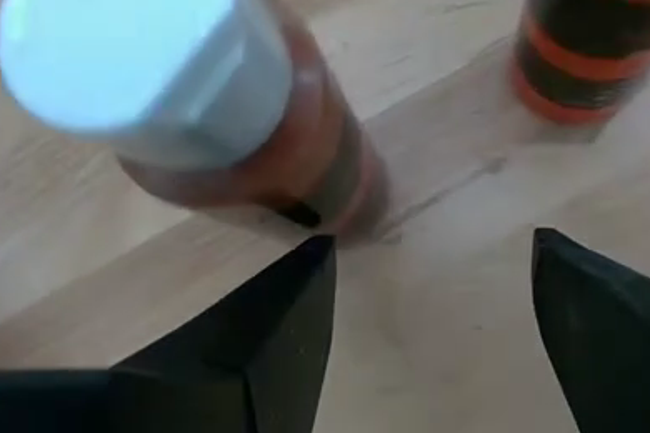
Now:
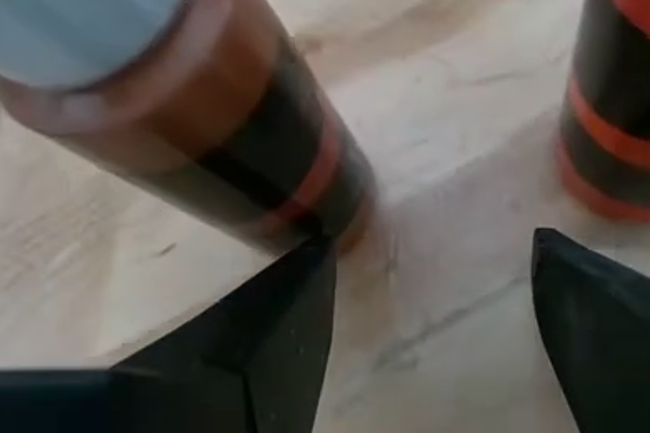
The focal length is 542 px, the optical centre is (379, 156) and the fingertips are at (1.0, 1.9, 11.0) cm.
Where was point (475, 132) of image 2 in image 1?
[446, 53]
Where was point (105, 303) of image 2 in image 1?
[130, 212]
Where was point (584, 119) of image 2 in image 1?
[539, 38]
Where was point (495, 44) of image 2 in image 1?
out of view
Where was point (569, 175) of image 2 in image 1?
[523, 88]
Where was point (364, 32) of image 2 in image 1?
out of view
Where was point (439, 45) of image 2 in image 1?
out of view
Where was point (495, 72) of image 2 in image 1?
[462, 2]
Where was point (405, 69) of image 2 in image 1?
out of view
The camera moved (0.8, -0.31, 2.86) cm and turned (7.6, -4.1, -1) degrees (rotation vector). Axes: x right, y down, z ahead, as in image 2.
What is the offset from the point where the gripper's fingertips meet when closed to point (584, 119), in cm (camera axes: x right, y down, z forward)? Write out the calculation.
Same point in image 1: (539, 38)
Lens distortion: small
Without the rotation = (539, 38) rotated by (-7.6, 4.1, 1) degrees = (580, 113)
Parallax in y = 113 - 119 = -6 px, too small to triangulate
Estimated depth ≈ 9.5 cm
Right of the camera = (x - centre x) × depth / focal length = (584 - 379) × 9.5 / 542 = 3.6 cm
Down from the camera = (y - centre y) × depth / focal length = (119 - 156) × 9.5 / 542 = -0.6 cm
From the fingertips = (right, down, depth) - fingertips = (3.6, -0.6, 9.5) - (1.0, 1.9, 11.0) = (2.6, -2.5, -1.5) cm
Would the fingertips close on that exact spot? no
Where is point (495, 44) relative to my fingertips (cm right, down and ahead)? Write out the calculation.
Same point in image 1: out of view, so can't triangulate
Estimated depth ≈ 14.9 cm
Right of the camera = (x - centre x) × depth / focal length = (495 - 379) × 14.9 / 542 = 3.2 cm
Down from the camera = (y - centre y) × depth / focal length = (44 - 156) × 14.9 / 542 = -3.1 cm
From the fingertips = (right, down, depth) - fingertips = (3.2, -3.1, 14.9) - (1.0, 1.9, 11.0) = (2.2, -5.0, 3.9) cm
Would the fingertips close on that exact spot? no
